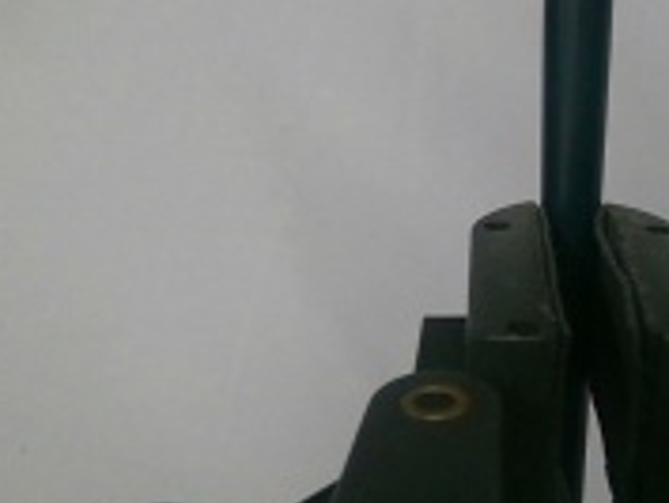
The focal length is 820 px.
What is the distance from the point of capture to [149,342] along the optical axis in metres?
0.200

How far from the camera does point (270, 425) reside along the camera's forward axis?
0.182m

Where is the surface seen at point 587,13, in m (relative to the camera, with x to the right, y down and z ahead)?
(0.025, -0.024, 0.078)

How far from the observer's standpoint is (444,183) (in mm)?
193

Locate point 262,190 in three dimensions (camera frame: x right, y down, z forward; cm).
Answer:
(-1.6, -1.5, 20.8)

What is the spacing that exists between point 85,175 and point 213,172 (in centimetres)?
3.5

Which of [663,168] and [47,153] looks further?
[47,153]

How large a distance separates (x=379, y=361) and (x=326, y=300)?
2.0 centimetres

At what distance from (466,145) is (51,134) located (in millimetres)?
112

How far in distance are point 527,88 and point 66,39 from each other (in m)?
0.133

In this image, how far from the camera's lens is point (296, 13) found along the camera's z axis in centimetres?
22.9

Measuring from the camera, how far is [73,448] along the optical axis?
19.5 centimetres

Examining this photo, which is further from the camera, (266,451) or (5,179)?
(5,179)

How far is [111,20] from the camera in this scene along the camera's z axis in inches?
9.77

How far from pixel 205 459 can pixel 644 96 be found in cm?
12.8

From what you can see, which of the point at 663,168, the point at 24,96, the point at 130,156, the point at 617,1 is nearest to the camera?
the point at 663,168

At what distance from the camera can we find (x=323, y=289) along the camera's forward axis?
19.1cm

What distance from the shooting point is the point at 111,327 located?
20.5cm

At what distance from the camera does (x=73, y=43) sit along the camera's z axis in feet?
0.815

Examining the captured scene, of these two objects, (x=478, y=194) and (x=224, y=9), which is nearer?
(x=478, y=194)

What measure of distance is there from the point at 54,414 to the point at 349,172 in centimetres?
8.6

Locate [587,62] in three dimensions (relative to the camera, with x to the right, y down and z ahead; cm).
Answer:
(2.5, -1.9, 7.9)

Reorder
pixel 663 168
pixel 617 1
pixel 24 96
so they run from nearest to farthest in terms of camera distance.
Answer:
pixel 663 168 → pixel 617 1 → pixel 24 96
